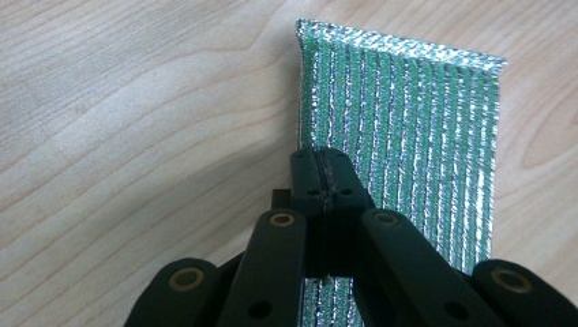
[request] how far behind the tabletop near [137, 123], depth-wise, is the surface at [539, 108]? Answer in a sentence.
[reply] Depth difference is 34 mm.
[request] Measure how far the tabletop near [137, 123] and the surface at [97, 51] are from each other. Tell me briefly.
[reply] Looks like 30 mm.
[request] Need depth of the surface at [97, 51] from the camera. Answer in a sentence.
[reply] It's 110 mm away.
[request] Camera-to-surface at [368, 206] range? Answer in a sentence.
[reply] I'd say 83 mm.
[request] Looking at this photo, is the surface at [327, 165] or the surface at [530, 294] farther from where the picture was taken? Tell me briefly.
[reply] the surface at [327, 165]
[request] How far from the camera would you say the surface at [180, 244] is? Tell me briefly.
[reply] About 114 mm from the camera.
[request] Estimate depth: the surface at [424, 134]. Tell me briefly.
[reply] 112 mm from the camera.
